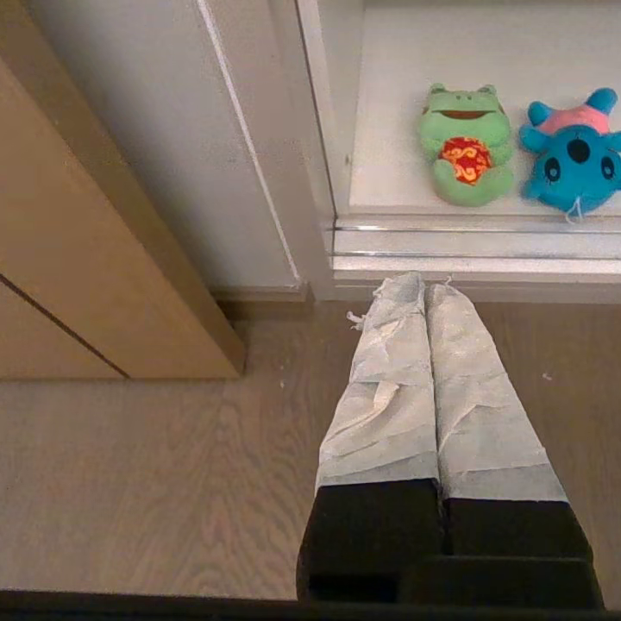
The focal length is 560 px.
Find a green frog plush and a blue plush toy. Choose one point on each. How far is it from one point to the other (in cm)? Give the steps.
Green frog plush: pixel (463, 122), depth ≈ 75.3 cm
Blue plush toy: pixel (578, 175), depth ≈ 70.7 cm
Offset across the image ≈ 16.2 cm
Depth offset = 75.3 - 70.7 = 4.6 cm
Total distance = sqrt(offset across the image^2 + depth offset^2) = sqrt(16.2^2 + 4.6^2) = 16.8 cm
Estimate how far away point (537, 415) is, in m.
0.741
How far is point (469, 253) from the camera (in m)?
0.775
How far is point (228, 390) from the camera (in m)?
0.781
